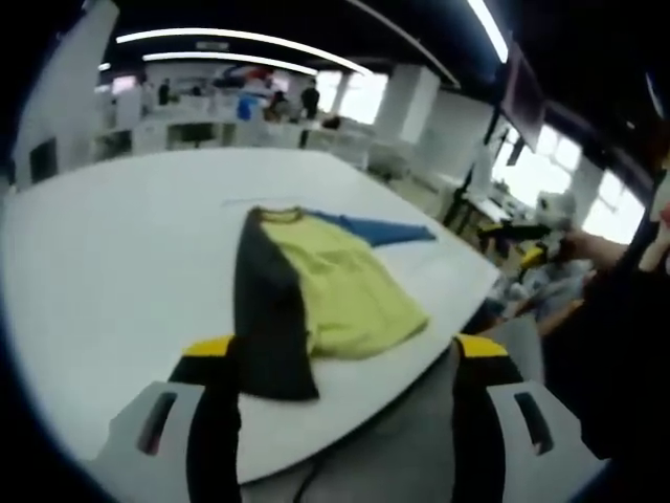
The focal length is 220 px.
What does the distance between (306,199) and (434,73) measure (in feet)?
15.767

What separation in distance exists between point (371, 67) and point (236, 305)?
6.196 m

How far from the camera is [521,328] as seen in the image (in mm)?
243

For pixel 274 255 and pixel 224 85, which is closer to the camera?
pixel 274 255

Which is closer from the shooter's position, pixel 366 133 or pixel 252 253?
pixel 252 253

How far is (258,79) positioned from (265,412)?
680.9 centimetres

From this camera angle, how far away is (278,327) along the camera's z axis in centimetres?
27.9

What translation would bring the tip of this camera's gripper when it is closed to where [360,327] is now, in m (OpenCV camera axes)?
(0.028, 0.078, 0.205)

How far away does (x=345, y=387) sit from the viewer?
0.249m

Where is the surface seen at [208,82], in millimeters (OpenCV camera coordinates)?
(-3840, -4603, 4179)

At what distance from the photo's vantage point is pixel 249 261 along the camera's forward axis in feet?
1.181

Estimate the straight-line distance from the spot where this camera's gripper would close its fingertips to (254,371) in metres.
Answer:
0.177

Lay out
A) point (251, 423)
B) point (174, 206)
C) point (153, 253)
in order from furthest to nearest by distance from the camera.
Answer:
point (174, 206)
point (153, 253)
point (251, 423)

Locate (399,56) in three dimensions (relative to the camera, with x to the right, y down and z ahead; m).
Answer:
(1.197, -4.069, 3.427)

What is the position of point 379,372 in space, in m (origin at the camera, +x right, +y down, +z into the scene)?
(0.051, 0.183, 0.279)

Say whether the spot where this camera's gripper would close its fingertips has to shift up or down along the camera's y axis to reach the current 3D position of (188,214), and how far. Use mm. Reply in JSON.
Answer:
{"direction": "up", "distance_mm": 122}

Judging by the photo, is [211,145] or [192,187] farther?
[211,145]

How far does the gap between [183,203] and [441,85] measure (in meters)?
5.707

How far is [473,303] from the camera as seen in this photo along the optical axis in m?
0.476

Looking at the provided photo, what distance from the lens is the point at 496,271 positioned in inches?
26.22

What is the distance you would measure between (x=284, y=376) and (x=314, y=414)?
0.199 ft

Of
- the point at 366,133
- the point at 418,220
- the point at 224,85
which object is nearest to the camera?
the point at 418,220

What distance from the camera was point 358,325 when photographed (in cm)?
33.1

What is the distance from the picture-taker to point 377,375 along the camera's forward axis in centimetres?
27.5

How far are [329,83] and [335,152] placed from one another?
464.8 centimetres

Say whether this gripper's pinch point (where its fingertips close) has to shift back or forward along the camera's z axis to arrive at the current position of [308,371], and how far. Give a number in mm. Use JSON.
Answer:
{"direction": "forward", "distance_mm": 99}

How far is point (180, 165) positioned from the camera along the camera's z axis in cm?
64.6
